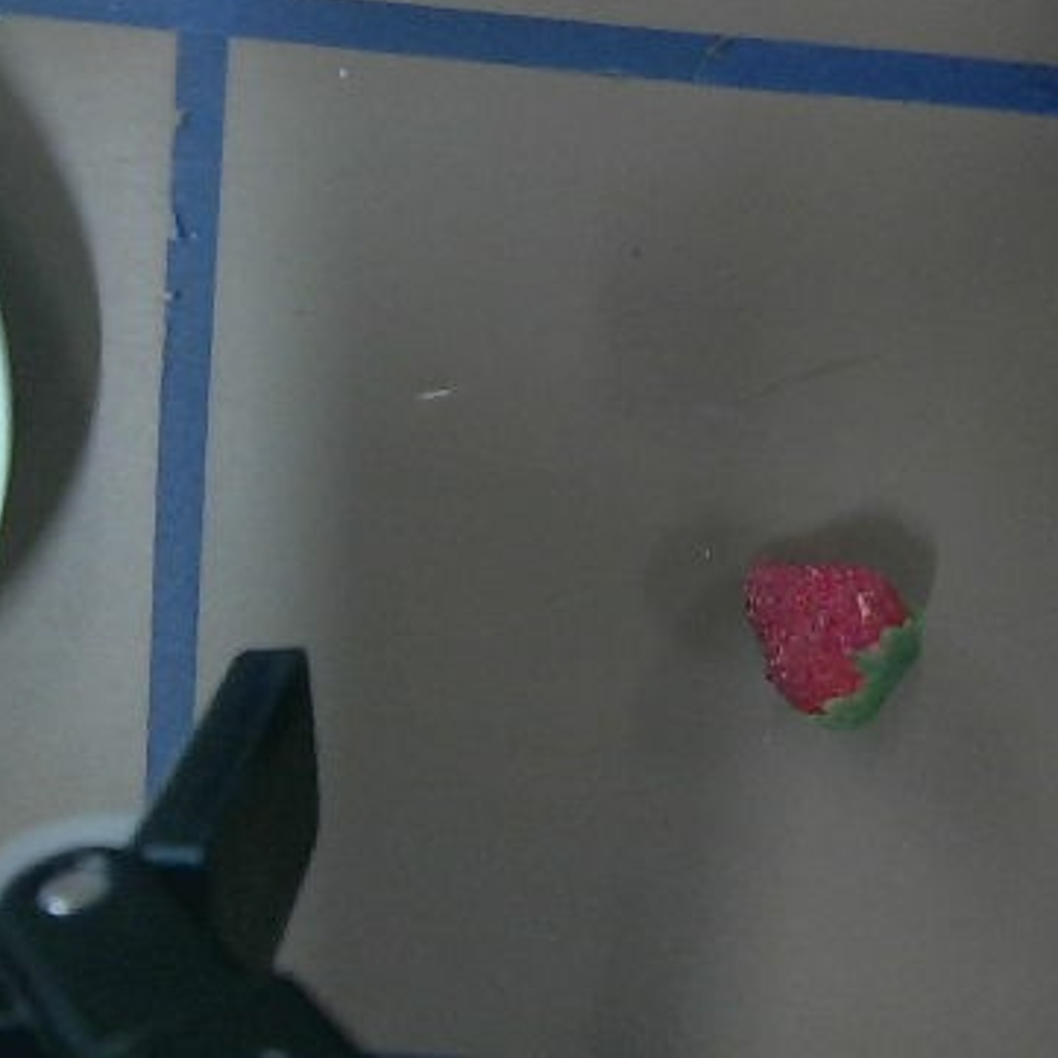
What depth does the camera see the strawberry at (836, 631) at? 268 mm
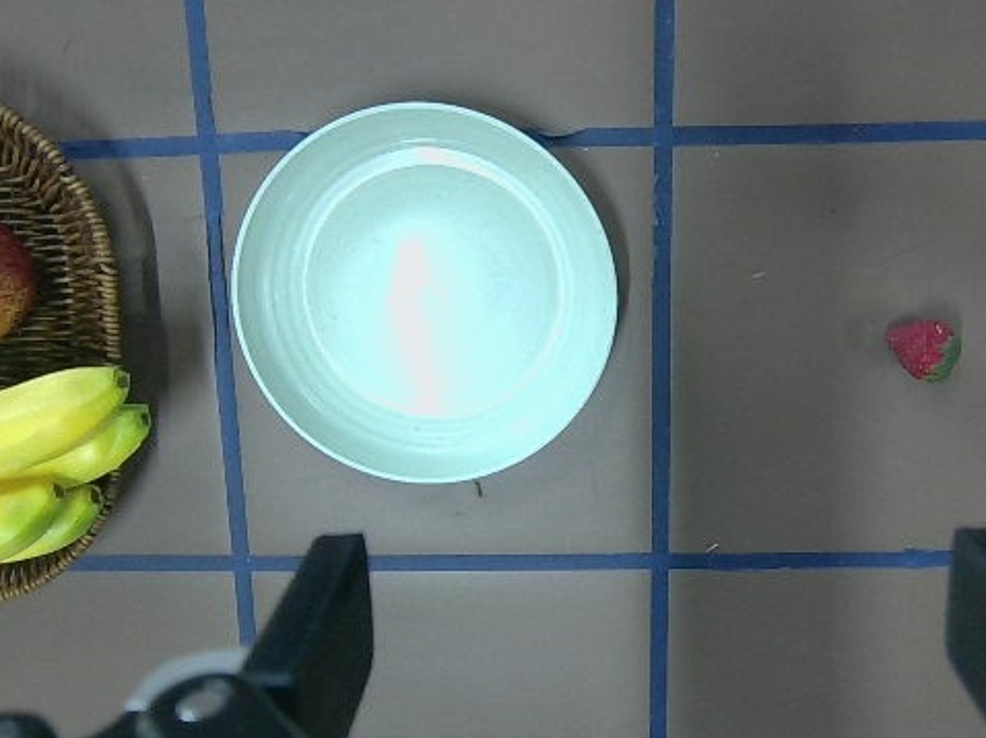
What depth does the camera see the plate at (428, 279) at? 510 mm
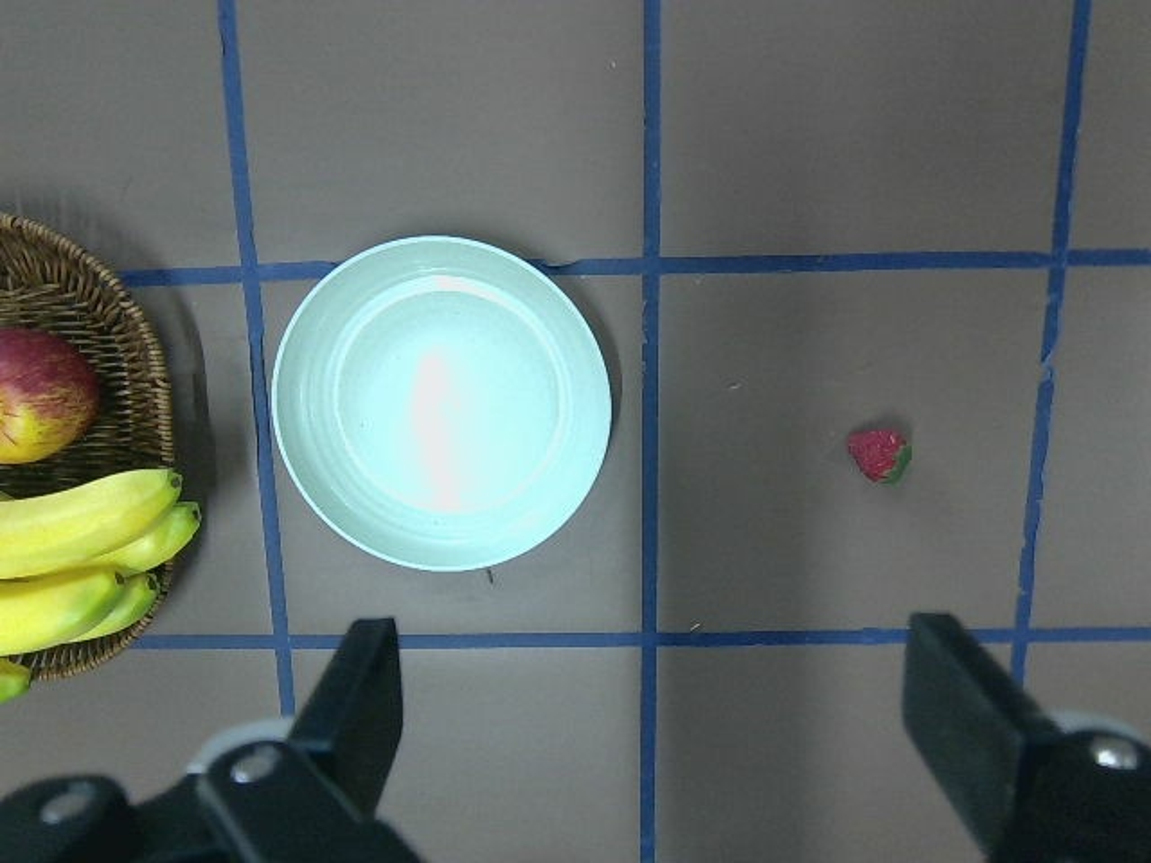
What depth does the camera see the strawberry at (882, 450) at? 490 mm
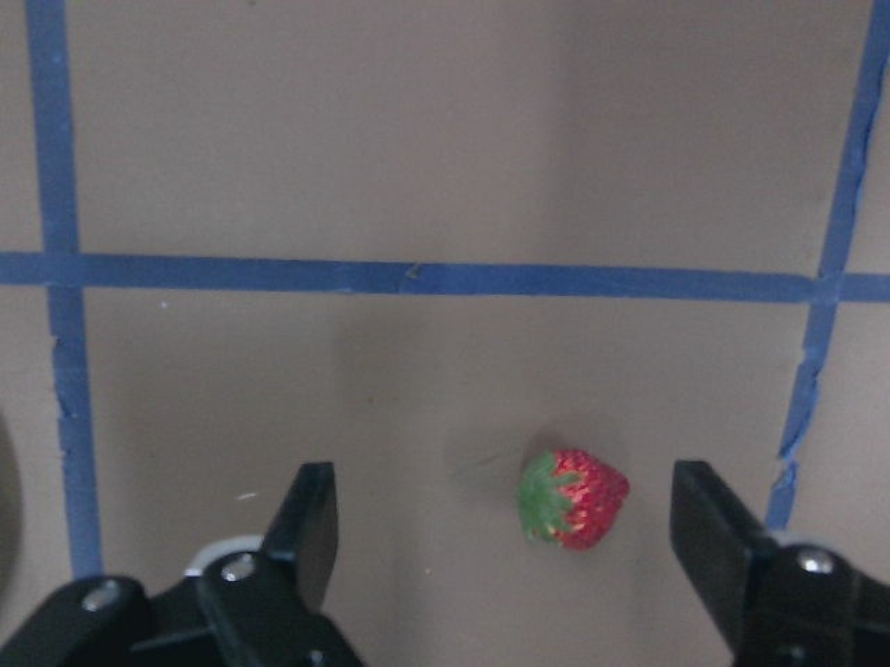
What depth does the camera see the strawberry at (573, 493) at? 198 mm
